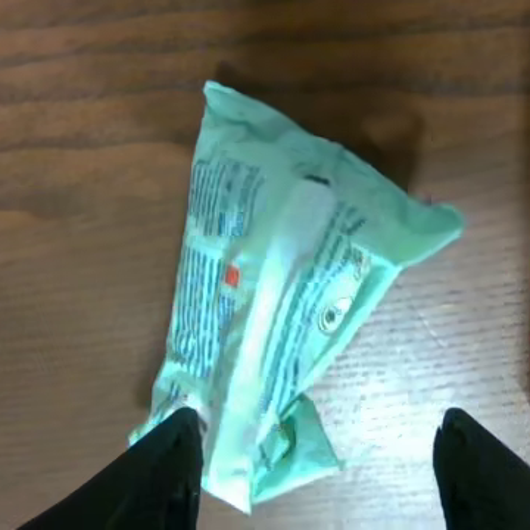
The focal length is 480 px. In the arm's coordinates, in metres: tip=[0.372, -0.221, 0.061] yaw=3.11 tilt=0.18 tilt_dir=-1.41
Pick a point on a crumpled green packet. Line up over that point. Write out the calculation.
Crumpled green packet: pixel (284, 295)
Spot straight below the gripper: (319, 357)
Gap right in the picture ≈ -0.009 m
Gap up in the picture ≈ 0.019 m
Picture right, in the arm's axes = (cos(yaw), sin(yaw)) = (cos(3.11), sin(3.11)) = (-1.000, 0.032)
Picture up, in the arm's axes = (-sin(yaw), cos(yaw)) = (-0.032, -1.000)
Move = gap right × picture right + gap up × picture up = -0.009 × (-1.000, 0.032) + 0.019 × (-0.032, -1.000) = (0.008, -0.019) m
Target = tip + move = (0.372, -0.221) + (0.008, -0.019) = (0.380, -0.240) m
Length of the move = √(0.008² + (-0.019)²) = 0.021 m
Lined up to begin with (within 0.02 m)? 0.021 ≥ 0.02, so no
